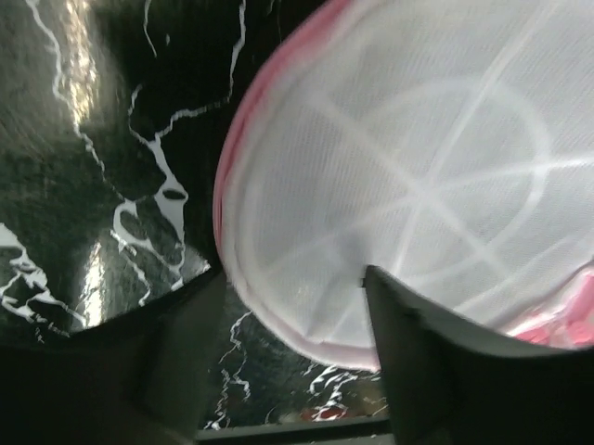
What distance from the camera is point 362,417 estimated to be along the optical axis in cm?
29.9

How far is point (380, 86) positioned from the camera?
4.29 inches

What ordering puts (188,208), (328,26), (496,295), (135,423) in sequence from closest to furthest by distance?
1. (135,423)
2. (328,26)
3. (188,208)
4. (496,295)

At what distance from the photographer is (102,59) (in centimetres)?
9.3

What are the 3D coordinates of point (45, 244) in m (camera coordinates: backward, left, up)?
(-0.126, 0.089, -0.006)

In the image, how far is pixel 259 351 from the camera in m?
0.199

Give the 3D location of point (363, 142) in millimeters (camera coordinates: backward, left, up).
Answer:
(-120, -22, 28)

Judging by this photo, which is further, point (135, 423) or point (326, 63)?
point (326, 63)

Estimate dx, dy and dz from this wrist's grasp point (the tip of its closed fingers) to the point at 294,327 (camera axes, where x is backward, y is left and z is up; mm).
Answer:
(-2, 0, -23)

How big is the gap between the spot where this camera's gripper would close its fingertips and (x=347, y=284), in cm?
2.4

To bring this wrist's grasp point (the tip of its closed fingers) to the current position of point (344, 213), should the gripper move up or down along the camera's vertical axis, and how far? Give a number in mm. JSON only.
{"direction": "up", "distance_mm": 24}

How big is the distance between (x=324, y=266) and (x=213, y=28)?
0.305 feet

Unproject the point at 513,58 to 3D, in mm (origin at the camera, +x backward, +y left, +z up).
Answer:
(-113, -68, 53)

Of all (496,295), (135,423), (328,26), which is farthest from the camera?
(496,295)

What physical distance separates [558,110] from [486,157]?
2.8 centimetres

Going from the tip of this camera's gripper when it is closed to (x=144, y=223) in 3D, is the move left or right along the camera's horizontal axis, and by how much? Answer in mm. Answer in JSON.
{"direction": "left", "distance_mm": 53}

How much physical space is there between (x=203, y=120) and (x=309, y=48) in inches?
1.46

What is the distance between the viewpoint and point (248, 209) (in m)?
0.123

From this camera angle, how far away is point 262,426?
26.9cm

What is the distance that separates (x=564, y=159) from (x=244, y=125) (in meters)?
0.128

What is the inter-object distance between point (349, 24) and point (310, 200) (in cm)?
5.7

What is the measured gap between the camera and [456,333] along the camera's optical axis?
8.2 centimetres

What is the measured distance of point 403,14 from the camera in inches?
3.88

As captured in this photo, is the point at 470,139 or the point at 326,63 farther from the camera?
the point at 470,139

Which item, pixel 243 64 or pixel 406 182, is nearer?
pixel 243 64

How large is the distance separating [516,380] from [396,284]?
0.242 feet

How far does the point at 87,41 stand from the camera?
3.52 inches
